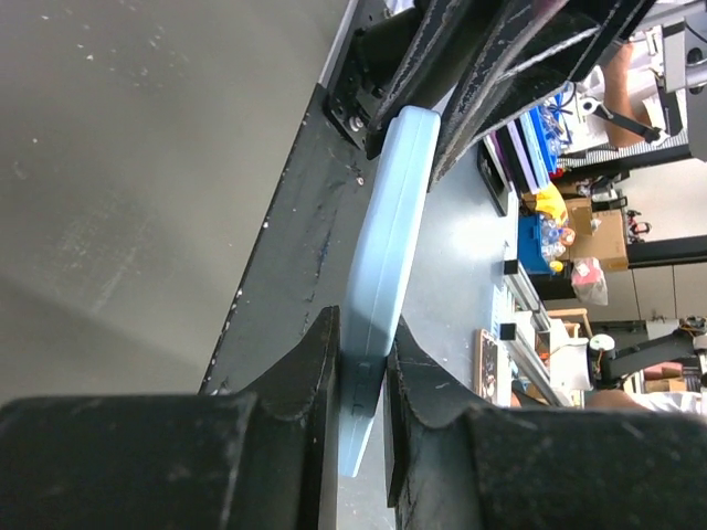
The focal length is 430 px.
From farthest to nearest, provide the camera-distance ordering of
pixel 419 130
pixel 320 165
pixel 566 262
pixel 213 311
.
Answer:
pixel 566 262, pixel 320 165, pixel 213 311, pixel 419 130

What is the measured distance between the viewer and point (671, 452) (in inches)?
1.23

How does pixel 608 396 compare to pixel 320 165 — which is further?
pixel 608 396

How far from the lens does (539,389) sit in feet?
2.759

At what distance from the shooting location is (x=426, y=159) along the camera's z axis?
112mm

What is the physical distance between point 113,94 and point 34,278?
103 millimetres

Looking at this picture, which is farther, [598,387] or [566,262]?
[566,262]

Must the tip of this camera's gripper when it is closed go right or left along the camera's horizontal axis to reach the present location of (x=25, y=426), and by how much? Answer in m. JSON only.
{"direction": "left", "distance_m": 0.027}

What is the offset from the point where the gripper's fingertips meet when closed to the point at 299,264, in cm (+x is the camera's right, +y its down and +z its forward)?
(-4.6, -2.0, 17.7)

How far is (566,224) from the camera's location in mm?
3034

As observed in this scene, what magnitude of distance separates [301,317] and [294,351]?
0.217m

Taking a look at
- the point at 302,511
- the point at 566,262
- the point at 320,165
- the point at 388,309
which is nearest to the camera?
the point at 302,511

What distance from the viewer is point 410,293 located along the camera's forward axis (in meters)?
0.466

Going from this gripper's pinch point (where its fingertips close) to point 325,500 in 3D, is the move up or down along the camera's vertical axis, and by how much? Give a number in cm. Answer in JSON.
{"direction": "down", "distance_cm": 2.4}

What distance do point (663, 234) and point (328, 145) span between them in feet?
15.377

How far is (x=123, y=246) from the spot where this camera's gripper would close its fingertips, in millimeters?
143

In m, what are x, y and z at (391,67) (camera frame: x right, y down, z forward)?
(0.030, -0.186, 0.403)

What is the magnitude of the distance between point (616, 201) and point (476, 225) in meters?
4.654

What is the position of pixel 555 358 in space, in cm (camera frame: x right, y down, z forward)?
(41.4, 19.6, 90.8)

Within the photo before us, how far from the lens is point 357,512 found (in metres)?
0.349

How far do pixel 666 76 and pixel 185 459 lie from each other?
1006mm

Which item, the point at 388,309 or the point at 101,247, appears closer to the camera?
the point at 388,309

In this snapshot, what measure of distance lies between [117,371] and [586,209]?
4.246m

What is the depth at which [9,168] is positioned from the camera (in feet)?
0.597

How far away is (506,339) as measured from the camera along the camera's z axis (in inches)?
27.50

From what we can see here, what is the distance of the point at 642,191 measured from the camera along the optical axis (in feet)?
13.805

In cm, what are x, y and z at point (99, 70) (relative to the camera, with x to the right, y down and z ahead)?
(-13.3, -10.0, 21.8)
